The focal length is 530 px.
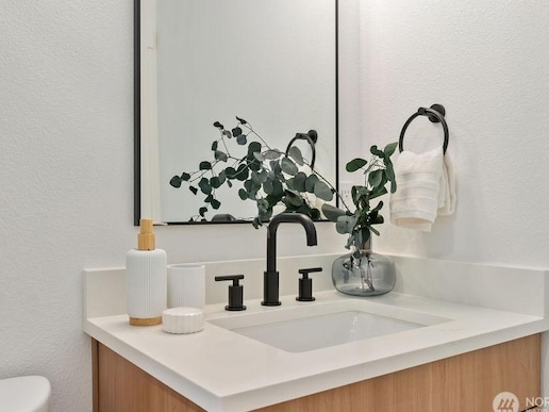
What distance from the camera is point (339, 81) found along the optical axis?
1.62 metres

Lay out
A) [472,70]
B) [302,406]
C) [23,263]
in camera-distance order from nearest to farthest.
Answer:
[302,406], [23,263], [472,70]

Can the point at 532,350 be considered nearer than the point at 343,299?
Yes

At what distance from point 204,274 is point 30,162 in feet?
1.45

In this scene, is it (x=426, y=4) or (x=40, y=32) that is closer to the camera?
(x=40, y=32)

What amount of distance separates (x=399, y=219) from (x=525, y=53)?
1.60ft

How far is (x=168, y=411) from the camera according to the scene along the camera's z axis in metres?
0.85

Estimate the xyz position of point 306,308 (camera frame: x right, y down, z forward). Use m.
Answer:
(0.08, 0.25, 1.29)

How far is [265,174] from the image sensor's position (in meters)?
1.27

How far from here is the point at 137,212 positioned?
1232mm

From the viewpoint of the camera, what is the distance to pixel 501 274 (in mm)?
1221

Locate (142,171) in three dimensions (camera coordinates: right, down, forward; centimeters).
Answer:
(-31, -8, 125)

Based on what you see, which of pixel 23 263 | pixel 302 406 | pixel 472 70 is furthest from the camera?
pixel 472 70

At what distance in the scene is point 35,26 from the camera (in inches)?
44.4

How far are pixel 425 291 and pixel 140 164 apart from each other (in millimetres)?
809

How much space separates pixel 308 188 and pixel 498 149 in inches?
18.4

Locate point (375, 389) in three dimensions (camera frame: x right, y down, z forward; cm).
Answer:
(16, 30, 85)

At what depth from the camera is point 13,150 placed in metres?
1.10

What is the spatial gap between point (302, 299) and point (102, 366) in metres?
0.50

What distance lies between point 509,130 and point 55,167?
40.7 inches

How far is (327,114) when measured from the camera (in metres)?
1.60

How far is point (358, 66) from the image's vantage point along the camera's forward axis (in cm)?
165

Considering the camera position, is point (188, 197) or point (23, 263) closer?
point (23, 263)
